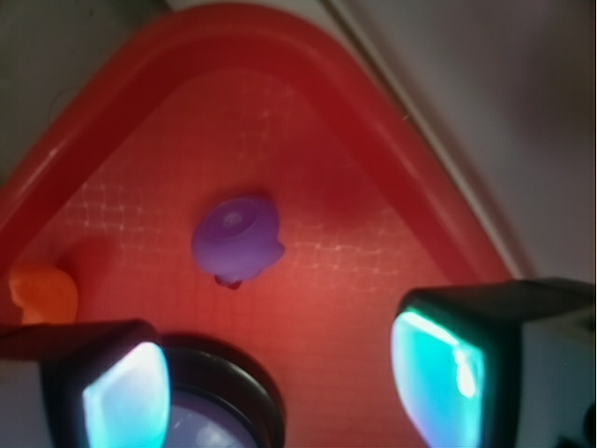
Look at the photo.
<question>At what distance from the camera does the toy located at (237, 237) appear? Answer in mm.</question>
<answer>101 millimetres.</answer>
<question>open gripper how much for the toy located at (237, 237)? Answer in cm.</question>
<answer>3.1 centimetres.</answer>
